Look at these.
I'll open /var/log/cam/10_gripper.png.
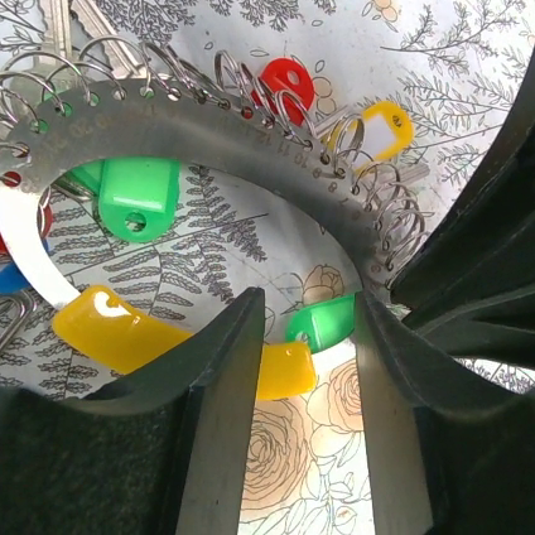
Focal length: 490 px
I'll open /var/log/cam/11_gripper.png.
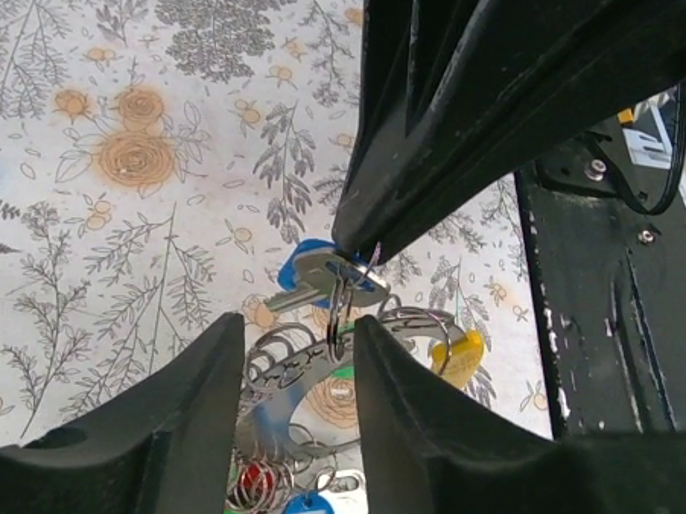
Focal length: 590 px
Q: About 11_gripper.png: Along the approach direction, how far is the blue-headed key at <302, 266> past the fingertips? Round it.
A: Along the tool axis, the blue-headed key at <302, 266> sits beyond the tool tip by 2 centimeters.
